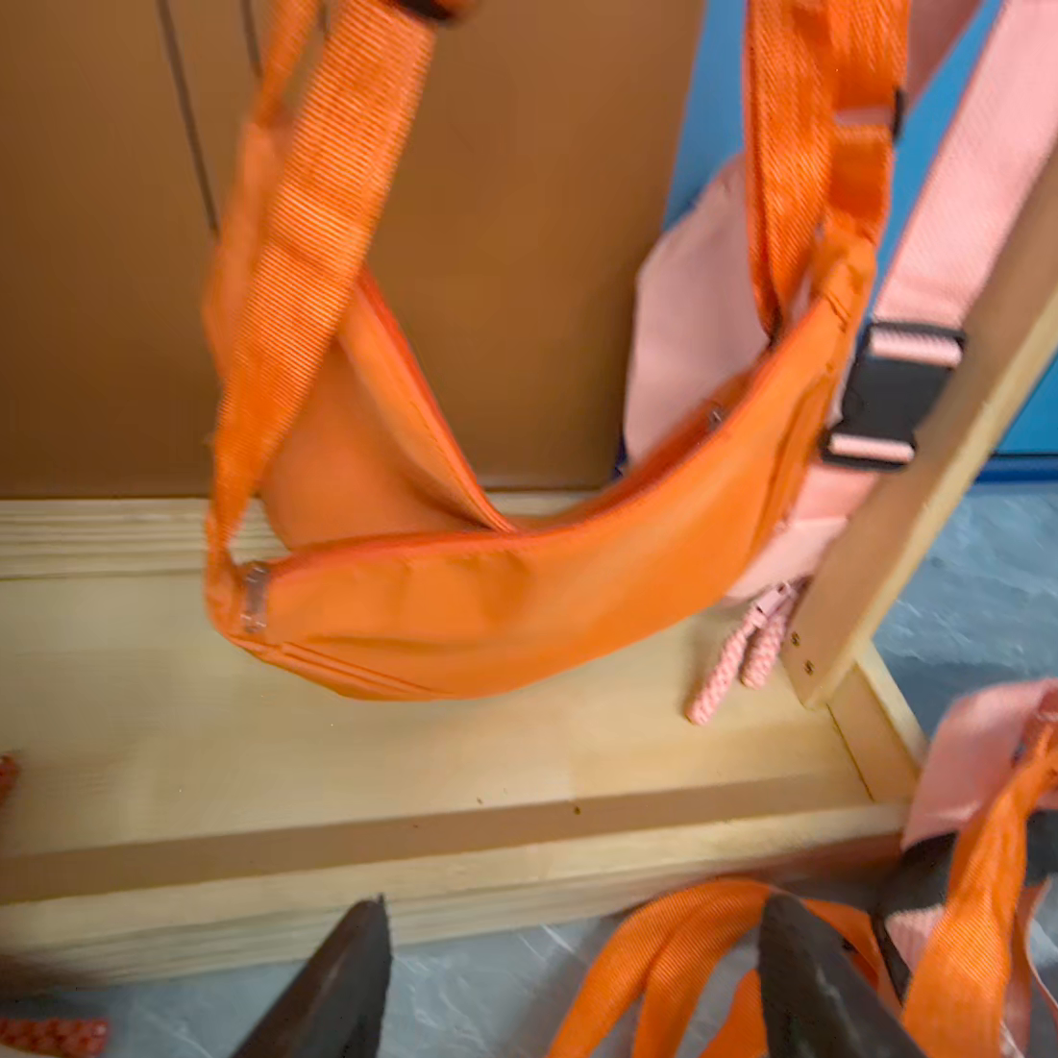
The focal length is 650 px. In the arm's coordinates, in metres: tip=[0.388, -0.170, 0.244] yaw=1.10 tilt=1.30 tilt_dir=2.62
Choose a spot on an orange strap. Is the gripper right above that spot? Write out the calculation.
Orange strap: at (665, 959)
Spot straight below the gripper: below the image
Gap right in the image ≈ 0.074 m
Gap up in the image ≈ 0.068 m
Image right, in the arm's axes = (cos(yaw), sin(yaw)) = (cos(1.10), sin(1.10)) = (0.454, 0.891)
Image up, in the arm's axes = (-sin(yaw), cos(yaw)) = (-0.891, 0.454)
Move = gap right × image right + gap up × image up = 0.074 × (0.454, 0.891) + 0.068 × (-0.891, 0.454) = (-0.027, 0.097) m
New position = tip + move = (0.388, -0.170) + (-0.027, 0.097) = (0.361, -0.073) m
Distance to move = √((-0.027)² + 0.097²) = 0.101 m
Lined up (within 0.02 m)? 0.101 ≥ 0.02, so no
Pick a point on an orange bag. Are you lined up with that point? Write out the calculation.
Orange bag: at (526, 589)
Spot straight below the gripper: below the image
Gap right in the image ≈ -0.007 m
Gap up in the image ≈ 0.167 m
Image right, in the arm's axes = (cos(yaw), sin(yaw)) = (cos(1.10), sin(1.10)) = (0.454, 0.891)
Image up, in the arm's axes = (-sin(yaw), cos(yaw)) = (-0.891, 0.454)
Move = gap right × image right + gap up × image up = -0.007 × (0.454, 0.891) + 0.167 × (-0.891, 0.454) = (-0.152, 0.070) m
New position = tip + move = (0.388, -0.170) + (-0.152, 0.070) = (0.236, -0.100) m
Distance to move = √((-0.152)² + 0.070²) = 0.167 m
Lined up (within 0.02 m)? 0.167 ≥ 0.02, so no
